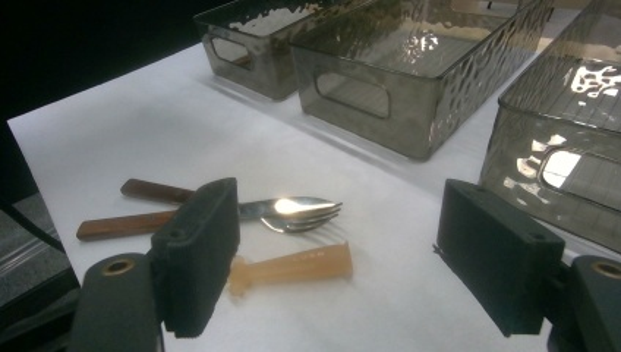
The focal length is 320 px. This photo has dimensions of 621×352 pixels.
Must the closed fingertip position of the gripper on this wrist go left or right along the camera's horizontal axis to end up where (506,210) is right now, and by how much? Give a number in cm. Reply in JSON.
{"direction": "right", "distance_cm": 4.0}

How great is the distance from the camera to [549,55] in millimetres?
238

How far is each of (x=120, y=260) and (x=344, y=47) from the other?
344 mm

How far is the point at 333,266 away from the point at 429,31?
399 mm

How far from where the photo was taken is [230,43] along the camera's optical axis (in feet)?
1.219

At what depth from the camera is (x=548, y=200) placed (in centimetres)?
19.6

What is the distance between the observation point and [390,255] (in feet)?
0.691

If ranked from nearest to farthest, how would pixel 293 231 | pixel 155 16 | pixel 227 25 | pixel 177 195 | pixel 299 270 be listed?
pixel 299 270
pixel 293 231
pixel 177 195
pixel 227 25
pixel 155 16

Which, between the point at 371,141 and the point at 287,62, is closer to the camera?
the point at 371,141

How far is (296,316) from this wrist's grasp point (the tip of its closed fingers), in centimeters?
10.9

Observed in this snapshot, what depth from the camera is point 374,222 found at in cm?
23.2

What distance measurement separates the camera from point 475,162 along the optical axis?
0.261 m

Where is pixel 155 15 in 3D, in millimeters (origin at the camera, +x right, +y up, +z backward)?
(-302, 319, -622)

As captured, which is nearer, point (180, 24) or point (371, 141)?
point (371, 141)

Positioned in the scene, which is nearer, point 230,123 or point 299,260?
point 299,260

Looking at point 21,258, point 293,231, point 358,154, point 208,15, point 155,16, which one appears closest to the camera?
point 293,231

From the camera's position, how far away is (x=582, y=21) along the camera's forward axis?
0.888ft

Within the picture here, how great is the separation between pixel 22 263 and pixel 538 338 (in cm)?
150.2

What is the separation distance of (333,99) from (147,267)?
258 millimetres

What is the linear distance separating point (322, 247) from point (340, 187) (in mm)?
69

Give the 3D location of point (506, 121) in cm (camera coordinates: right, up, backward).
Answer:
(11.6, 3.3, -18.7)

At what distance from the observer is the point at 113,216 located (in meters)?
0.275

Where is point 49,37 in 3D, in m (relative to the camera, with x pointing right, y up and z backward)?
(-0.493, 0.265, -0.598)

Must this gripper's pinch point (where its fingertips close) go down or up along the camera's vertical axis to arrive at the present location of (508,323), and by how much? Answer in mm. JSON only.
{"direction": "down", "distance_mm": 25}

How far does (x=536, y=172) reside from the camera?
7.52 inches

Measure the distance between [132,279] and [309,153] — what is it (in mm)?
244

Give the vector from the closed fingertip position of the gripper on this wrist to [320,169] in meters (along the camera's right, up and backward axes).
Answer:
(0.000, 0.015, -0.169)
